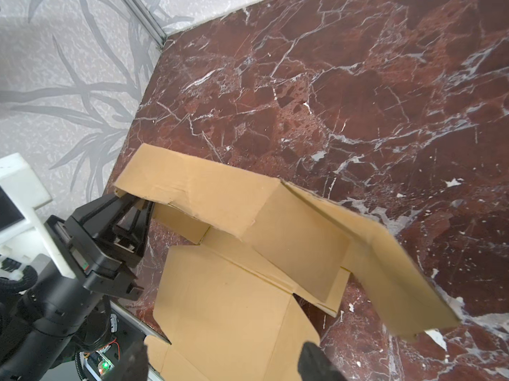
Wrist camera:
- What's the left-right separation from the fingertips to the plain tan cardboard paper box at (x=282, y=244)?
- Roughly 1.6 inches right.
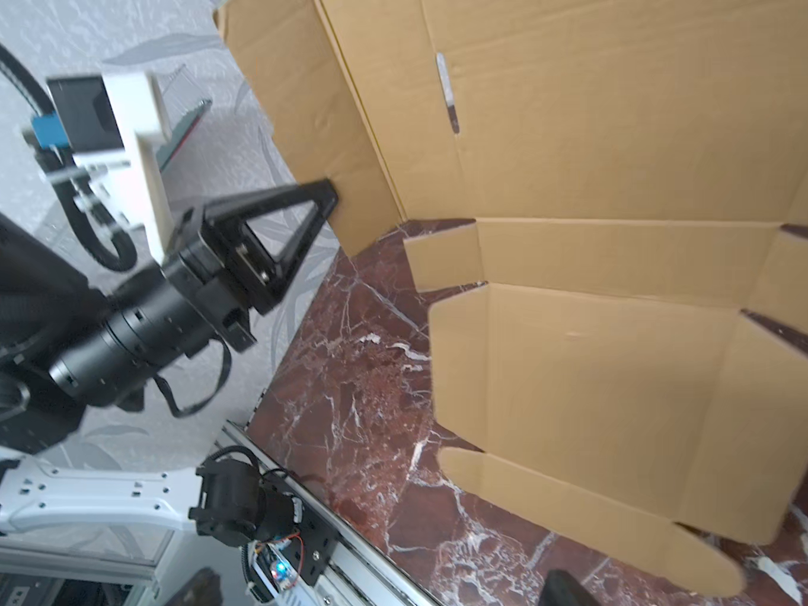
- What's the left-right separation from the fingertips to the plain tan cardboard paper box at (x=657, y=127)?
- Roughly 4.7 inches right.
